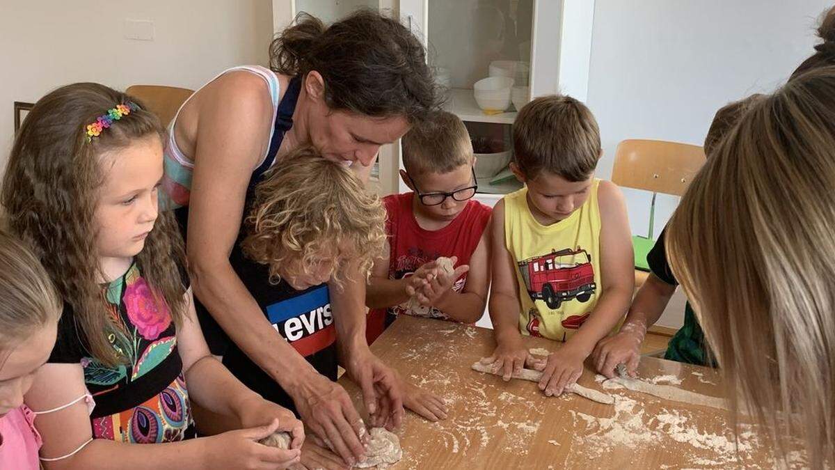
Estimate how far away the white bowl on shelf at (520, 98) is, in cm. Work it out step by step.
Endpoints: (517, 85), (517, 112)
Physical size ≈ 10.6 cm
Apparent size = 112 - 85 = 27 px
Focal length ≈ 690 px
Distance = focal length · physical size / apparent size = 690 · 10.6 / 27 = 270.9 cm
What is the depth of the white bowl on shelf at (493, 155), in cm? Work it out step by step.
Endpoints: (487, 137), (487, 179)
Physical size ≈ 17.8 cm
Apparent size = 179 - 137 = 42 px
Distance = focal length · physical size / apparent size = 690 · 17.8 / 42 = 292.4 cm
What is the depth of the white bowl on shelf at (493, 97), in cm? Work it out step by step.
Endpoints: (473, 94), (511, 94)
Physical size ≈ 15.8 cm
Apparent size = 511 - 473 = 38 px
Distance = focal length · physical size / apparent size = 690 · 15.8 / 38 = 286.9 cm
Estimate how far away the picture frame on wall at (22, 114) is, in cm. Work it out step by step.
Endpoints: (15, 101), (14, 135)
Physical size ≈ 18.2 cm
Apparent size = √((15 - 14)² + (135 - 101)²) = 34 px
Distance = focal length · physical size / apparent size = 690 · 18.2 / 34 = 369.4 cm
